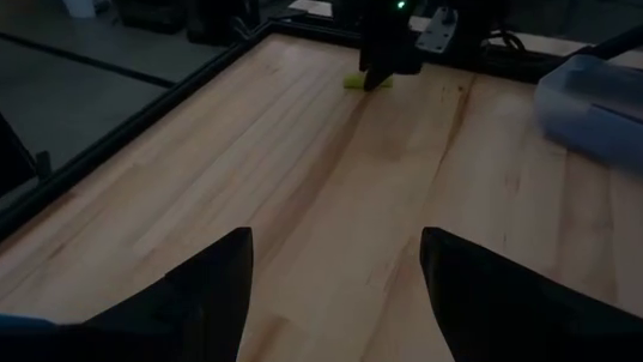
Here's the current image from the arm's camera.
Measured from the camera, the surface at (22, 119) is 77.5 inches away.
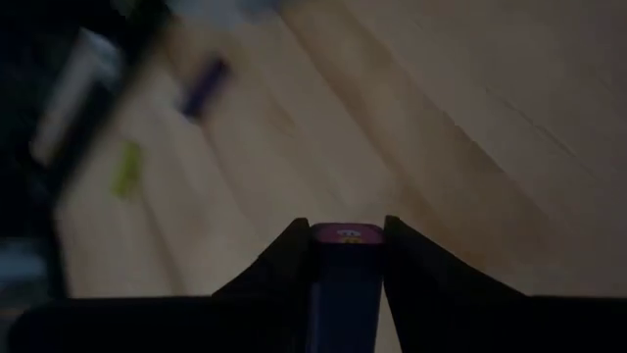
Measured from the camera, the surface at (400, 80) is 8.5 inches away.
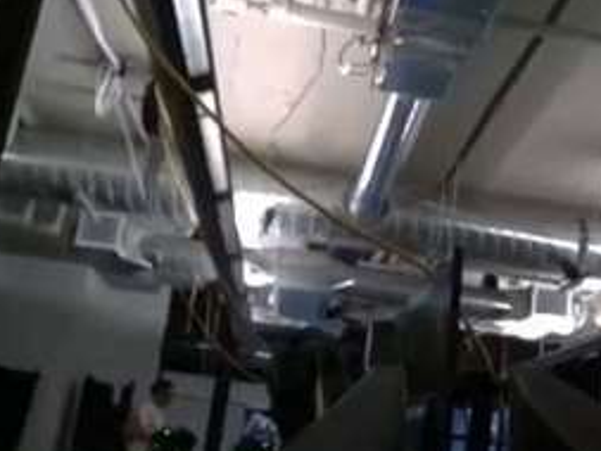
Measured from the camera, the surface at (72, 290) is 227.0 inches away.
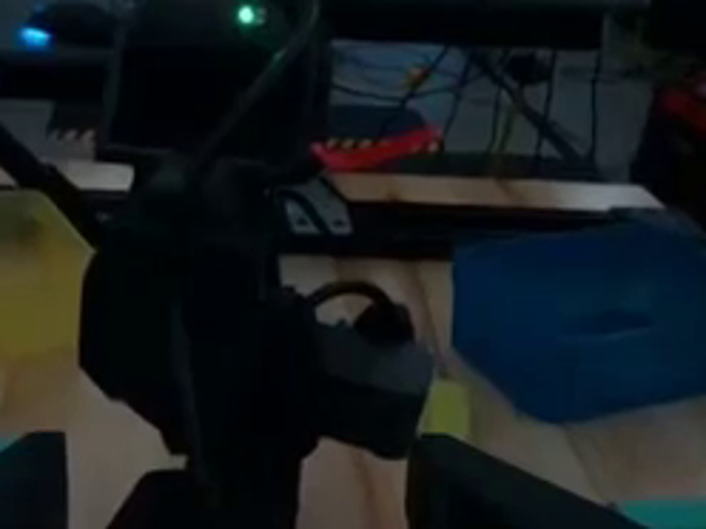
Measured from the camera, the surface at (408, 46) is 42.2 inches away.
